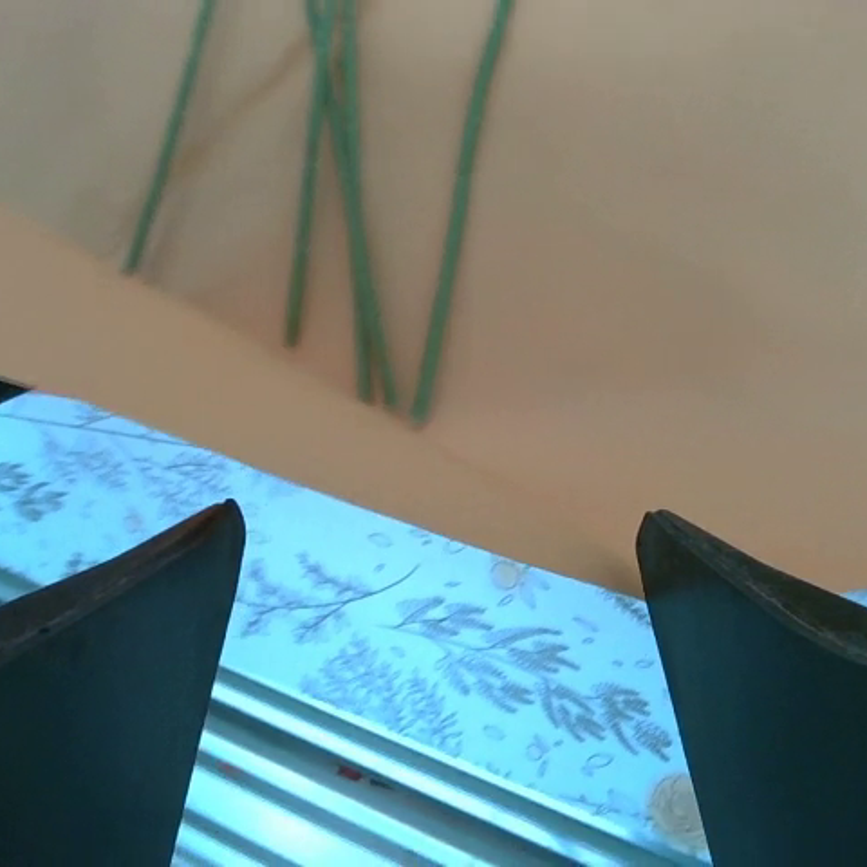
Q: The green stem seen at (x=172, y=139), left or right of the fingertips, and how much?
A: The left-right offset of the green stem seen at (x=172, y=139) with respect to the end effector is 11.3 centimetres left.
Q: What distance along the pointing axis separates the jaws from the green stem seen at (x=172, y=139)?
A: The approach-axis offset between the TCP and the green stem seen at (x=172, y=139) is 19.8 centimetres.
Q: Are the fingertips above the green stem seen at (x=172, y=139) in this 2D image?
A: No.
